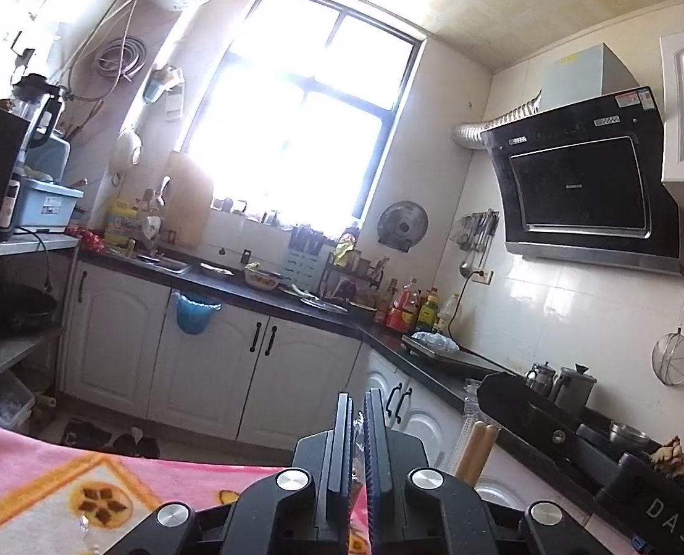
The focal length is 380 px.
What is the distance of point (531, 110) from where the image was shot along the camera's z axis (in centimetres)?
153.0

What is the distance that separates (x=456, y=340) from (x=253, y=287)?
1.05 m

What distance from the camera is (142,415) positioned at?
1.38 metres

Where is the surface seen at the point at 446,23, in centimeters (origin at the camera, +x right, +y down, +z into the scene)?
(65.5, -168.8, 202.2)

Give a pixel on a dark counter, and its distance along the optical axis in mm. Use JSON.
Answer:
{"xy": [413, 361], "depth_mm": 1232}

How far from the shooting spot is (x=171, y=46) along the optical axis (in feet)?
5.21

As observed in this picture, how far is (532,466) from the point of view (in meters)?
0.64

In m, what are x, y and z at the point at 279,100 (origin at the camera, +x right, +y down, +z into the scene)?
(-0.368, -1.062, 2.079)

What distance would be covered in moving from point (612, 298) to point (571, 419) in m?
1.32

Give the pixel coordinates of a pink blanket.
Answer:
(13, 510)

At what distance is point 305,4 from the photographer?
2.08 meters

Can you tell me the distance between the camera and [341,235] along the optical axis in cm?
215.2

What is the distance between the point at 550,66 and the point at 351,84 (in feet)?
4.16

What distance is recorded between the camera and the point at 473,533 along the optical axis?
5.6cm

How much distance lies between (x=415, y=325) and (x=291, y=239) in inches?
31.48

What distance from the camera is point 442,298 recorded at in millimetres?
2095

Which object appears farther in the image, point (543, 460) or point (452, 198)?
point (452, 198)

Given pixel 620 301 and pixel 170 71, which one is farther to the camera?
pixel 170 71

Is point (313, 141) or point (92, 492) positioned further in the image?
point (313, 141)
